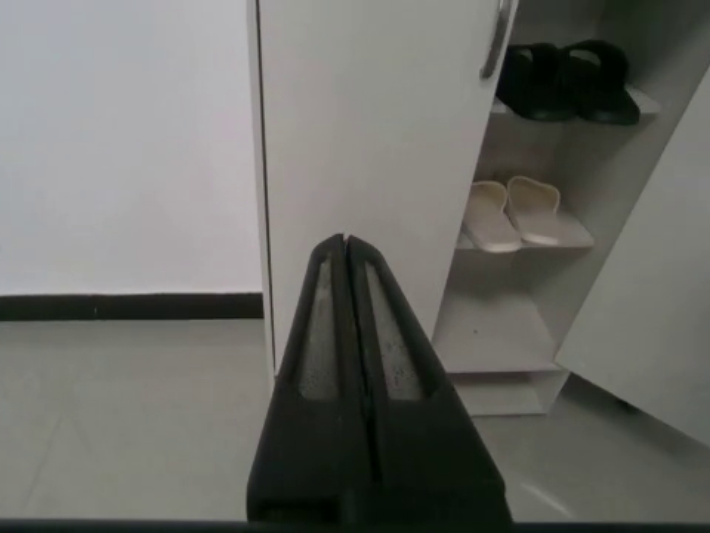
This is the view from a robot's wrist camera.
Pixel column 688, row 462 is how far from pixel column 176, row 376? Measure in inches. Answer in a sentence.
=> Pixel column 176, row 376 and pixel column 688, row 462 sit about 35.0 in from each other.
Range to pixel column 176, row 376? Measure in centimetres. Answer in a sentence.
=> The range from the camera to pixel column 176, row 376 is 87.0 cm.
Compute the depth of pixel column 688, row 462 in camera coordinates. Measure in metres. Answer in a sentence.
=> The range from the camera to pixel column 688, row 462 is 0.859 m.
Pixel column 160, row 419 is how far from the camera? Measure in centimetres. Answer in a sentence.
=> The distance between the lens and pixel column 160, row 419 is 80.8 cm.
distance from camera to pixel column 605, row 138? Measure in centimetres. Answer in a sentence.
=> From the viewpoint of this photo, pixel column 605, row 138 is 70.2 cm away.
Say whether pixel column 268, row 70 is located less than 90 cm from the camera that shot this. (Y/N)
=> Y.
